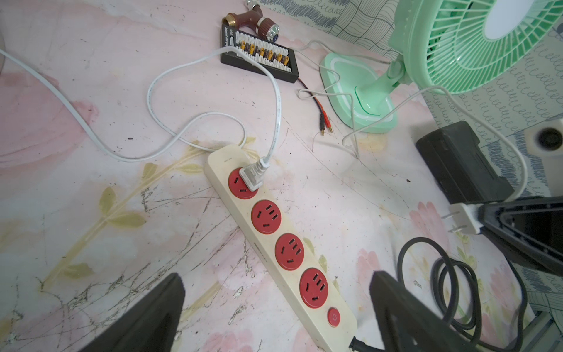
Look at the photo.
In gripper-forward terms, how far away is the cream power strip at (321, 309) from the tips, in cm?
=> 6.6 centimetres
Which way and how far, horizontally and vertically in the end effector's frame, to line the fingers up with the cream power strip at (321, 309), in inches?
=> 1.9 inches right / 5.3 inches down
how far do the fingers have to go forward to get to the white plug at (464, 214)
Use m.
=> 0.086 metres
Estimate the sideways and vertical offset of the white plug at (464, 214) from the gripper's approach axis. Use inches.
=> 6.9 inches right / 1.2 inches down
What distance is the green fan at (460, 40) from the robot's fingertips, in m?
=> 0.370 metres
